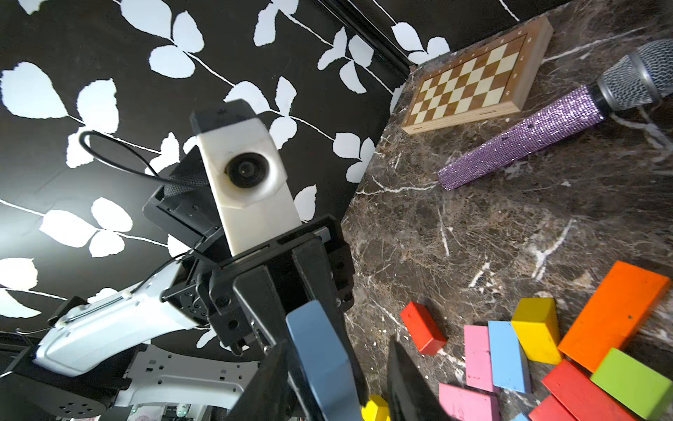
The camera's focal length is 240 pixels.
<question>In the image, which direction should the glittery purple bar be nudged to increase its distance from the orange block @ (428, 338), right or left?
A: right B: left</question>
<answer>A: right</answer>
<question>Would a gripper moving from the orange block @ (428, 338) to the glittery purple bar need to go leftward in the frame?
A: yes B: no</question>
<answer>B: no</answer>
<question>Which edge of the blue block @ (508, 358), right or left as the camera sees it, should a person grab to hold it at the end nearest the gripper?
A: left B: right</question>
<answer>A: left</answer>
